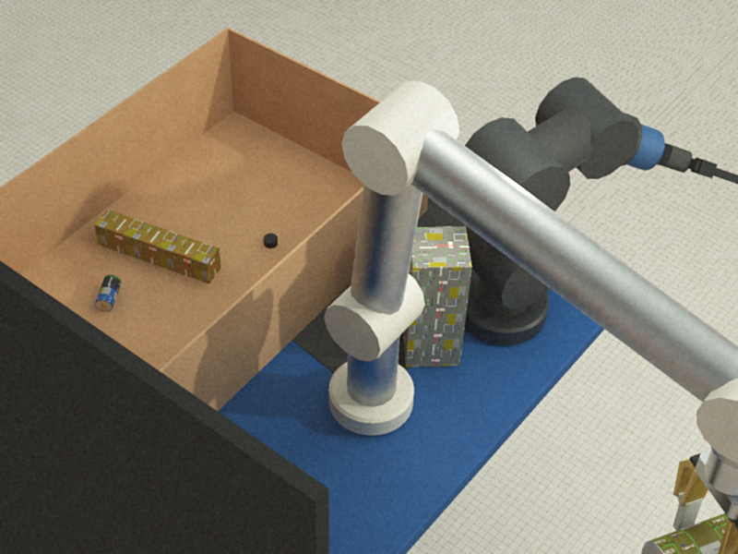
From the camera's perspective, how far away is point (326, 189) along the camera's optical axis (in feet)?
6.538

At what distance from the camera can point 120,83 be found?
11.119ft

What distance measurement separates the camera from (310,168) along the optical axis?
79.78 inches

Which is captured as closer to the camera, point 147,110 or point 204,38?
point 147,110

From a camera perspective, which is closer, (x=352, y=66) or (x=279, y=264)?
(x=279, y=264)

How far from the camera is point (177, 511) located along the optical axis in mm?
1473

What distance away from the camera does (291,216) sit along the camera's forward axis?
76.72 inches

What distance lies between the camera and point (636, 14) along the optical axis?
144.49 inches

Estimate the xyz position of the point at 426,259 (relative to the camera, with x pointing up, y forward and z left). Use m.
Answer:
(0.022, 1.614, -0.074)

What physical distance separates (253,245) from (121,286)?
0.209 metres

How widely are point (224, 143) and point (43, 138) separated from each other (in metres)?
1.318

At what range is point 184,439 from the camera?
1337 millimetres

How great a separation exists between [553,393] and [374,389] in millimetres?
1139

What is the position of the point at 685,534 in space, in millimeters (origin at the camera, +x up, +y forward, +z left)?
(-294, 1433, -363)

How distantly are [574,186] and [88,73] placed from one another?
1352mm

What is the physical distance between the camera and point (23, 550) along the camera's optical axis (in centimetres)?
201.8
